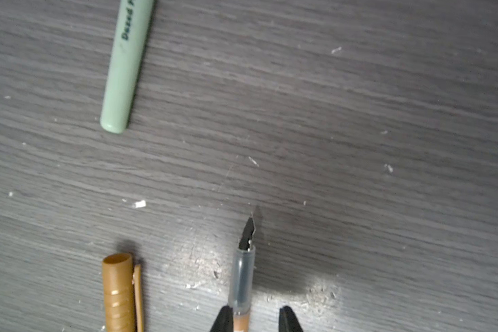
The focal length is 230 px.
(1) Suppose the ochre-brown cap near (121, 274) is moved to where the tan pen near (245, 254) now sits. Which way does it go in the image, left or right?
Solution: right
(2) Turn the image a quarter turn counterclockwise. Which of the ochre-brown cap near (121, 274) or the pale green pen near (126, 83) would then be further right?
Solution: the ochre-brown cap
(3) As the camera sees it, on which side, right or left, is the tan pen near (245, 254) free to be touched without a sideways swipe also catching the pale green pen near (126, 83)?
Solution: right
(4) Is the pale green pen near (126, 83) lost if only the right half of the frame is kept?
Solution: yes
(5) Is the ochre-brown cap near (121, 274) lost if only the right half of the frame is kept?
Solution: yes
